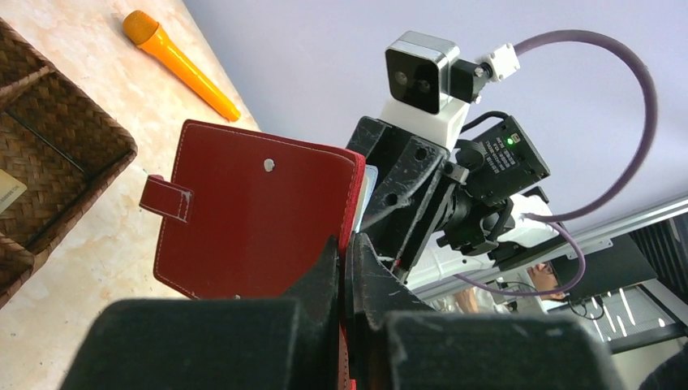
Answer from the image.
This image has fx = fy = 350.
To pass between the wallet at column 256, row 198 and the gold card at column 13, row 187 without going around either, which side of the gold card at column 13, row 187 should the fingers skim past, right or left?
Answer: right
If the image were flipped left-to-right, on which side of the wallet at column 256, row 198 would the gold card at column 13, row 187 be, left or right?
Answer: right
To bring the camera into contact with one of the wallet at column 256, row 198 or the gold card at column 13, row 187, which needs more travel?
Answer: the gold card
